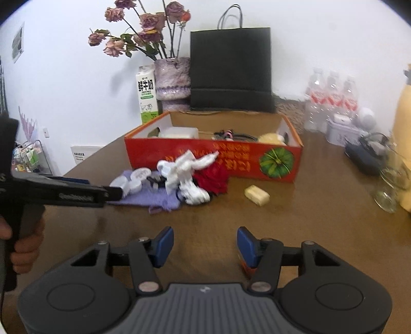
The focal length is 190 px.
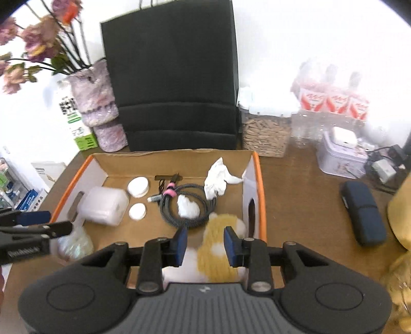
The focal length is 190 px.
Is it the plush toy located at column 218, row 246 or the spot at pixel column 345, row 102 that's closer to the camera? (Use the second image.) The plush toy located at column 218, row 246
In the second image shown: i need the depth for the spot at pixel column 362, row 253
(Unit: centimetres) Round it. 22 centimetres
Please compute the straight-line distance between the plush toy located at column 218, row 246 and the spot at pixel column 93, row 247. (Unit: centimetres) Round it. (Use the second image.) 22 centimetres
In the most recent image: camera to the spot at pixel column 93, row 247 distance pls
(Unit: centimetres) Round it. 27 centimetres
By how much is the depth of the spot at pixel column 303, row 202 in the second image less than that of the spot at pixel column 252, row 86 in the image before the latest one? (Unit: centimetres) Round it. 18 centimetres
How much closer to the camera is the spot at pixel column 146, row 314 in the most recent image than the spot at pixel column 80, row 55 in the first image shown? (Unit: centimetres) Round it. 62 centimetres
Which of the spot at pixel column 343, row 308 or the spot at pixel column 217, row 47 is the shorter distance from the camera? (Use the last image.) The spot at pixel column 343, row 308
